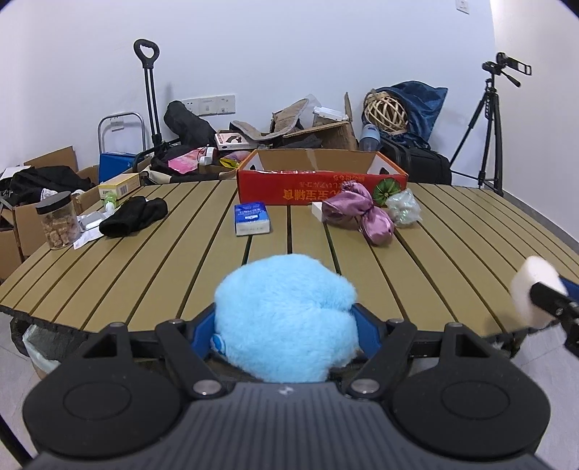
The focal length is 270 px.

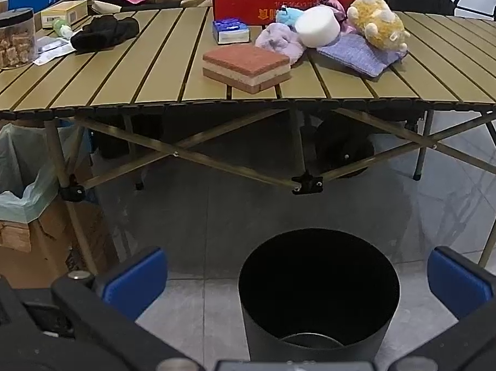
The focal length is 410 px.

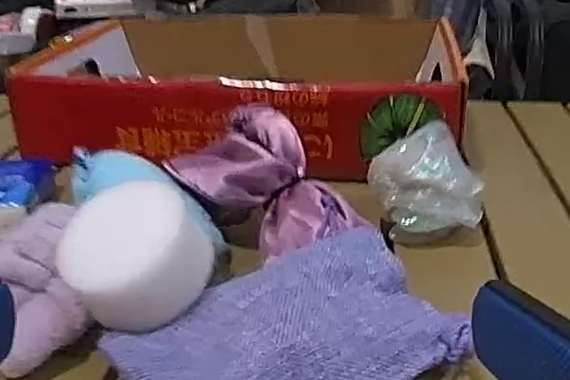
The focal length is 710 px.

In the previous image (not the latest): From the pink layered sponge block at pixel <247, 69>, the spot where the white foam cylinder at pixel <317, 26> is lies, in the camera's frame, 3 in right, 3 in up and 3 in forward.
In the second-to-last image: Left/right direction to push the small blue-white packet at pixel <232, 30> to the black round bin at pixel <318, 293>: right.
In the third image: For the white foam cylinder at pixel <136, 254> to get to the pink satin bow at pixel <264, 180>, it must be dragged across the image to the right.
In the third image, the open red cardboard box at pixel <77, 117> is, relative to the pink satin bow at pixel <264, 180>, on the left.
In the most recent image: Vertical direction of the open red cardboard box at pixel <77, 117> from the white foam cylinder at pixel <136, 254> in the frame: up
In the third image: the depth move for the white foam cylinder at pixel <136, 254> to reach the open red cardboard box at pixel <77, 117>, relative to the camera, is farther
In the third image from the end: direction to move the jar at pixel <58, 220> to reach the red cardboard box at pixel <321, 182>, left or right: right
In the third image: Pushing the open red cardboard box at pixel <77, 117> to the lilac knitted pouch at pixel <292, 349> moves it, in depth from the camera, closer
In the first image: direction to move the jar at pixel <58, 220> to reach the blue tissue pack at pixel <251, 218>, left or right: right
